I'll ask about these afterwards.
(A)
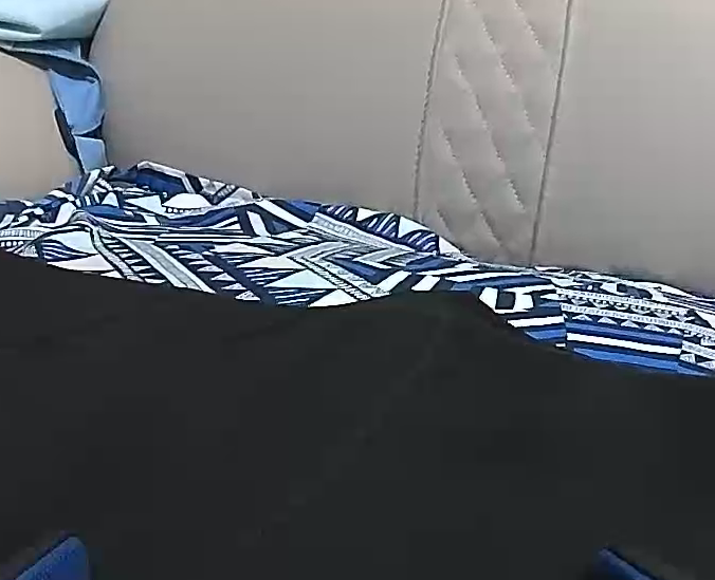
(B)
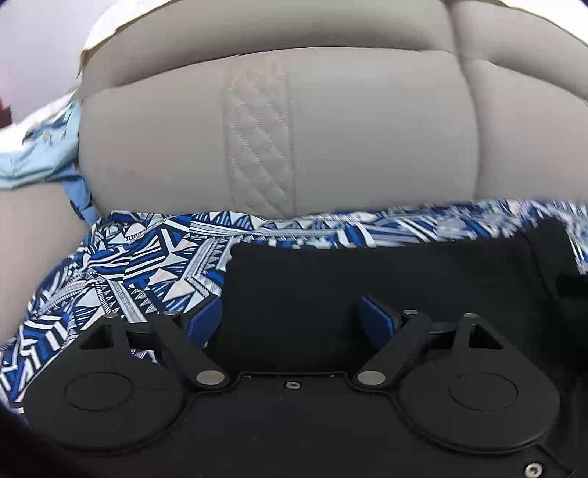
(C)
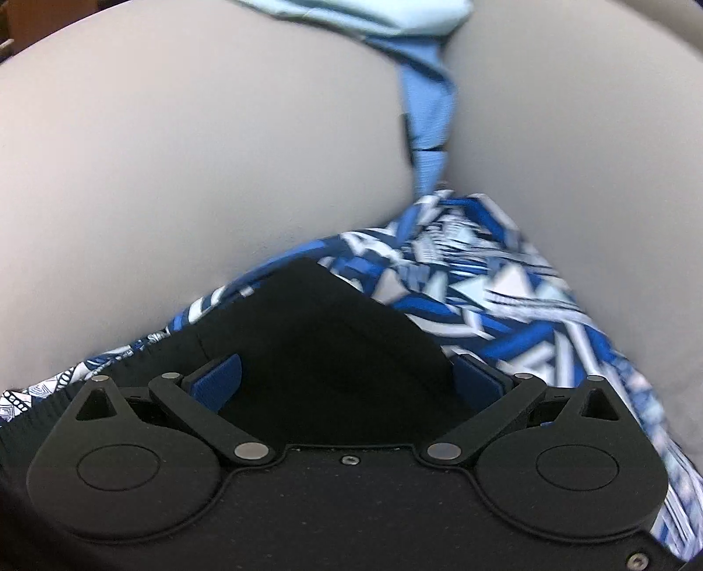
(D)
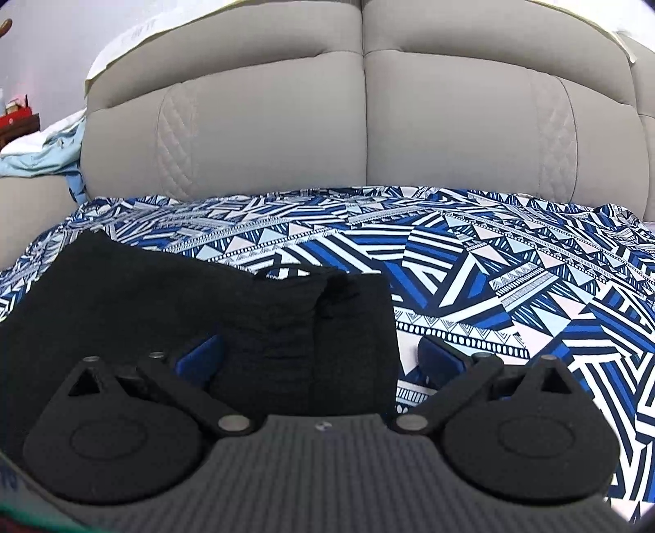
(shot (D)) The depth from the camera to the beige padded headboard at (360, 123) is 45 centimeters.
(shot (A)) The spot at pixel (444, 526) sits 14 centimeters from the camera.
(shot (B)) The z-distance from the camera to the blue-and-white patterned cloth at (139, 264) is 28 centimeters.
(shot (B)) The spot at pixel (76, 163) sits 37 centimeters from the camera.
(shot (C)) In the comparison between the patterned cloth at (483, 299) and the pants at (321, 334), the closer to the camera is the pants.
